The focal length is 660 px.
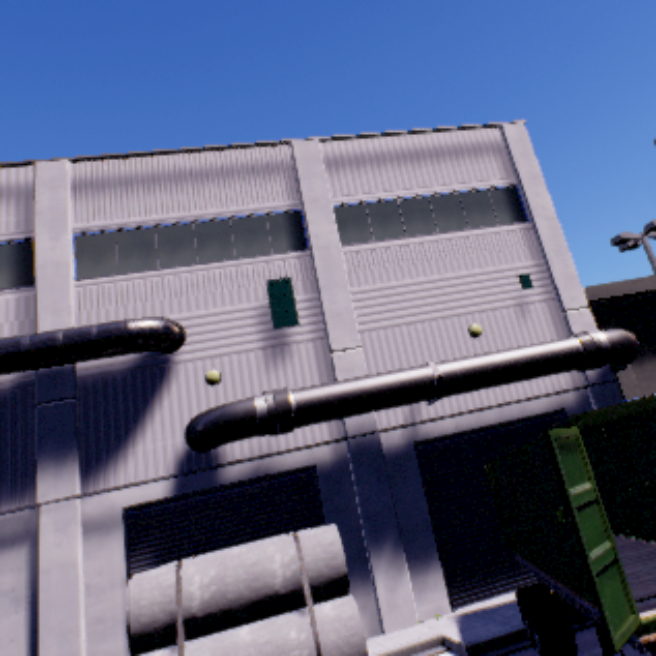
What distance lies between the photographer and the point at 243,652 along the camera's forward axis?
744 cm

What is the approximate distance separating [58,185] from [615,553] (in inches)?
753

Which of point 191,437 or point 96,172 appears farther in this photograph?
point 96,172

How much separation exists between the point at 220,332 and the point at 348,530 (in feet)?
21.9

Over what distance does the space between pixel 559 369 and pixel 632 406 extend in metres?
13.2

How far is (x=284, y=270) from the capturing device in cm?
2126

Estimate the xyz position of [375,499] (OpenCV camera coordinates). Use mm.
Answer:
(1444, 4575, 19513)

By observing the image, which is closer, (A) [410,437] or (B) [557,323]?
(A) [410,437]

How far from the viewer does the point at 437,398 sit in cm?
1942

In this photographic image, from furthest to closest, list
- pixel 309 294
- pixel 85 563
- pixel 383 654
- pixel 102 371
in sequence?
pixel 309 294 → pixel 102 371 → pixel 85 563 → pixel 383 654

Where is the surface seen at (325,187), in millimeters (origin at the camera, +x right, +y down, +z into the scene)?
(-15, -4833, 22008)

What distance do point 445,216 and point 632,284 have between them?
15.8 meters

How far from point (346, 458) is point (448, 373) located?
3762 millimetres

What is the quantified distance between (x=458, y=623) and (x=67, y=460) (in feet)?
35.2

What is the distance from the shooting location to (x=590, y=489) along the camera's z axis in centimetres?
705

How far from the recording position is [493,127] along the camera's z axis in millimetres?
23718

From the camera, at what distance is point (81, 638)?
59.0ft

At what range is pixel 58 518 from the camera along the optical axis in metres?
18.6

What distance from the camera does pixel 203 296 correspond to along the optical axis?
68.0 feet

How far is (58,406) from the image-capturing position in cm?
1927

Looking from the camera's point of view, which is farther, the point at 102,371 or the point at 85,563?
the point at 102,371

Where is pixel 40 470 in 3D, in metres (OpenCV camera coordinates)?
(-7.22, 3.41, 18.80)

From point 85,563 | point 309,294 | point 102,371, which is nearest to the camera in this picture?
point 85,563
